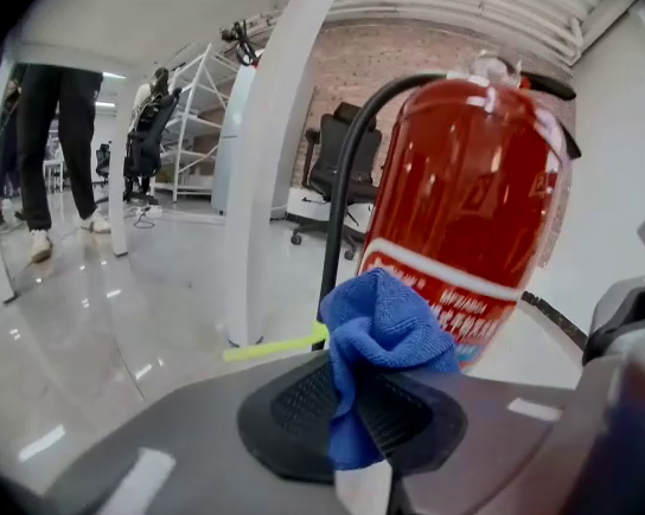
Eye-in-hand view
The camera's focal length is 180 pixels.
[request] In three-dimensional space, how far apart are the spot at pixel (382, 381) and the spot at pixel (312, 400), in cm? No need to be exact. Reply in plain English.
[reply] The spot at pixel (382, 381) and the spot at pixel (312, 400) sit about 4 centimetres from each other.
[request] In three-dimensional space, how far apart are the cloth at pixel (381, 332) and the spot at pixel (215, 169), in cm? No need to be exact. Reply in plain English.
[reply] The cloth at pixel (381, 332) and the spot at pixel (215, 169) sit about 188 centimetres from each other.
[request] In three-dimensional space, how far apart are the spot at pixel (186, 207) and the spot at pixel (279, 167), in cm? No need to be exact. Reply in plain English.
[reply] The spot at pixel (186, 207) and the spot at pixel (279, 167) sit about 101 centimetres from each other.
